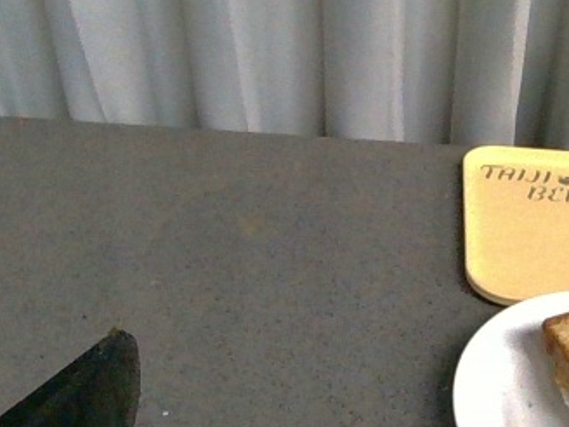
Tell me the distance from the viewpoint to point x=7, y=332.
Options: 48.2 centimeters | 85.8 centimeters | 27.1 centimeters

48.2 centimeters

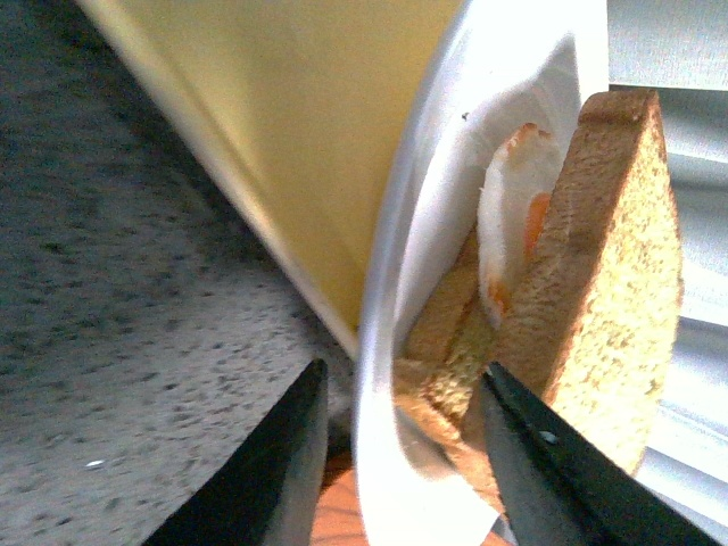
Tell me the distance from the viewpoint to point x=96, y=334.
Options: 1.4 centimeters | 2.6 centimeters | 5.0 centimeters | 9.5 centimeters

9.5 centimeters

